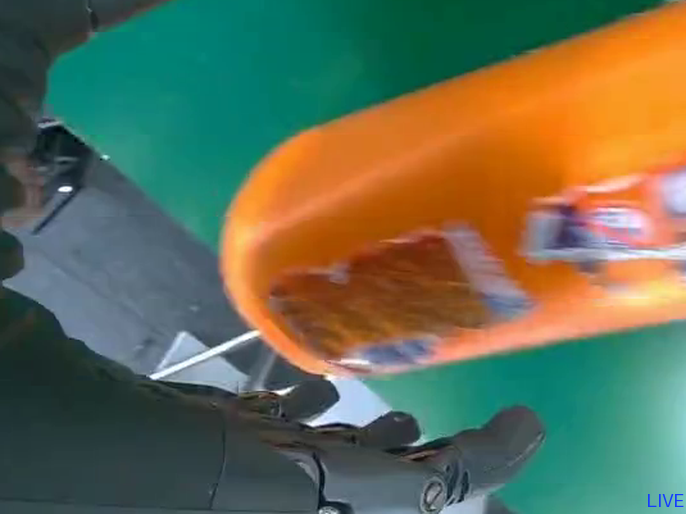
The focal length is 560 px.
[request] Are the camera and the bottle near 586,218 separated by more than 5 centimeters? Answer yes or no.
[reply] yes
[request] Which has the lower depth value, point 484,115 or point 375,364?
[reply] point 484,115
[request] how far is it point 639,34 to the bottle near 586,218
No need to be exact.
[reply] approx. 4 centimeters
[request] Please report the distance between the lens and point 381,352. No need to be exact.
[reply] approx. 18 centimeters
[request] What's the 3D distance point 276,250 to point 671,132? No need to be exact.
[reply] approx. 11 centimeters
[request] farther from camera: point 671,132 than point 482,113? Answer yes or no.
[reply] no
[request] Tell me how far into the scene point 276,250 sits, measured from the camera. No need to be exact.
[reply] approx. 17 centimeters
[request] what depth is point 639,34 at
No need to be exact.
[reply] approx. 12 centimeters
